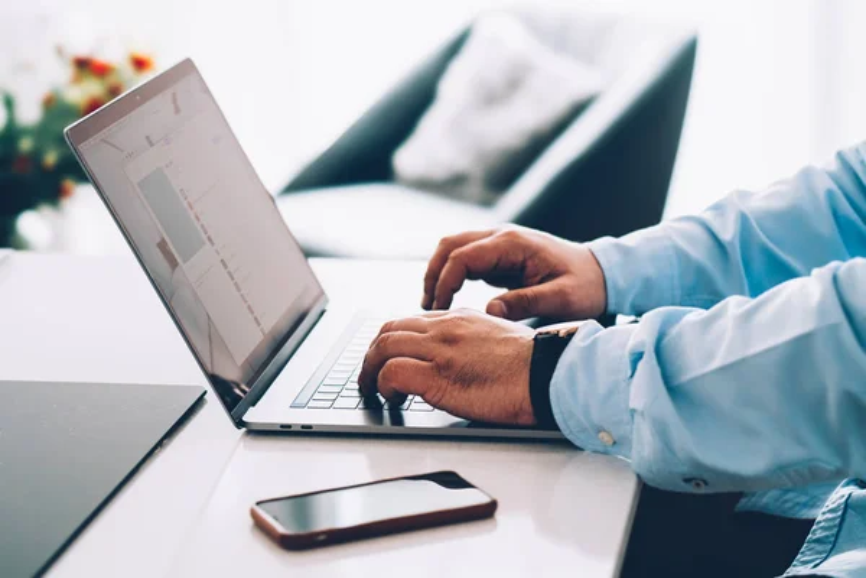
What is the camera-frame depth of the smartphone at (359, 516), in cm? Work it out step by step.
Opposite edges: (258, 528), (485, 491)
True size across the view ≈ 15.4 cm
Apparent size = √((485 - 258)² + (528 - 491)²) = 230 px
Focal length ≈ 1070 px
Depth = focal length × true size / apparent size = 1070 × 15.4 / 230 = 71.6 cm
